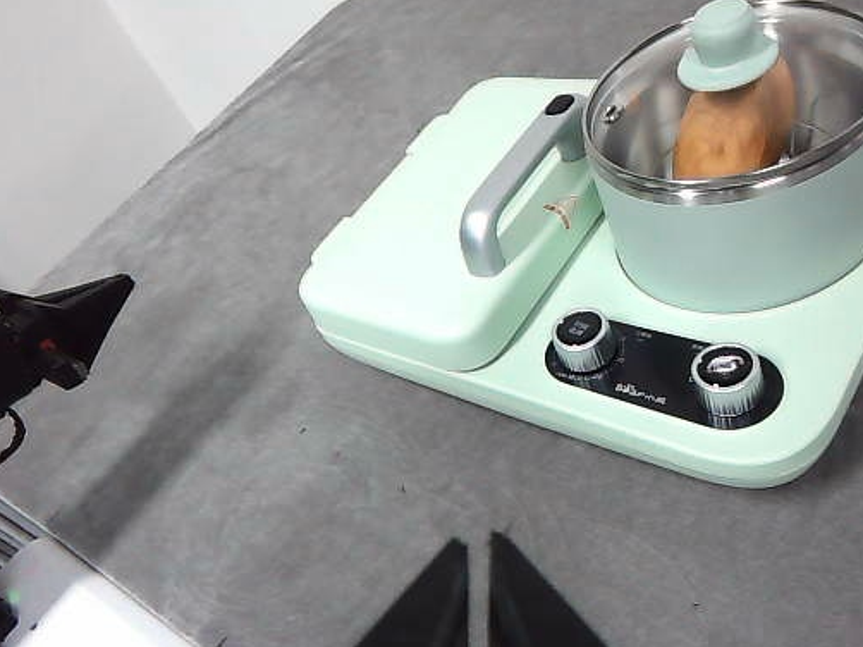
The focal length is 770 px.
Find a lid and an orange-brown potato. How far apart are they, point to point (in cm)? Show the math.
Lid: at (841, 57), depth ≈ 41.0 cm
Orange-brown potato: at (733, 131), depth ≈ 40.2 cm
Difference across the image ≈ 7.2 cm
Depth difference = 41.0 - 40.2 = 0.8 cm
Distance = sqrt(difference across the image^2 + depth difference^2) = sqrt(7.2^2 + 0.8^2) = 7.2 cm
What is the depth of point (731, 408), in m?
0.383
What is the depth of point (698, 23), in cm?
37.8
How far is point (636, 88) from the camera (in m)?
0.437
